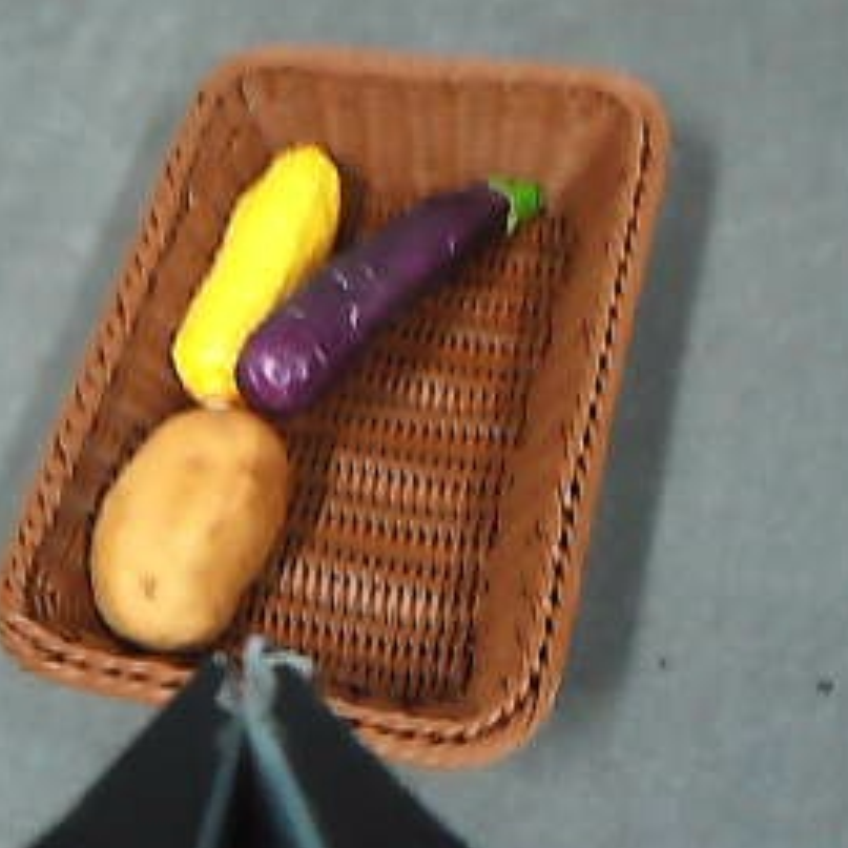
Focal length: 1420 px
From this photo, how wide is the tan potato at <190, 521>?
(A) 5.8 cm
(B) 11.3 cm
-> A
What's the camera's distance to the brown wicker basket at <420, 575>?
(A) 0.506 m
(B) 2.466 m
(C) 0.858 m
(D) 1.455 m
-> A
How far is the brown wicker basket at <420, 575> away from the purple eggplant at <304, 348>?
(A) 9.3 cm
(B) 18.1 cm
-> A
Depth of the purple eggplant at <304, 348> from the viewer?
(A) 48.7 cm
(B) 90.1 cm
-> A
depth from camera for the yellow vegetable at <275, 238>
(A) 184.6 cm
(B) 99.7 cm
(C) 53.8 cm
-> C
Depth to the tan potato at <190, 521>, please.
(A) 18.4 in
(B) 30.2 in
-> A
